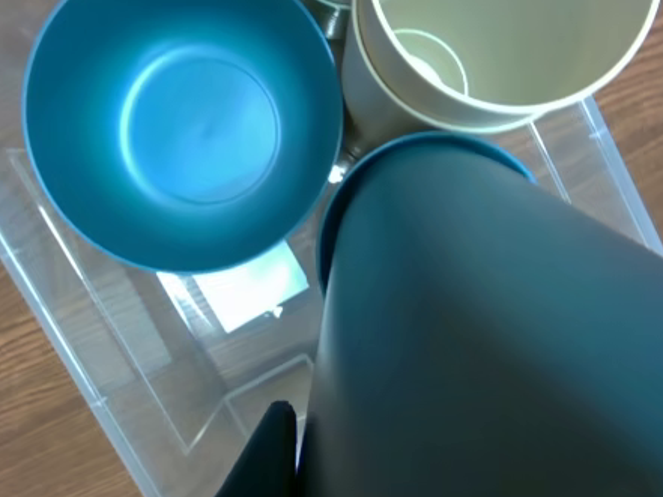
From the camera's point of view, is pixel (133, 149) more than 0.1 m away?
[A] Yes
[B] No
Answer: [A] Yes
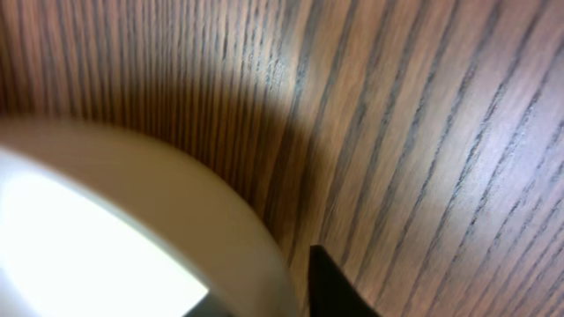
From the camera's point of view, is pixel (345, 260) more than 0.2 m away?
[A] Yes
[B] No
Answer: [B] No
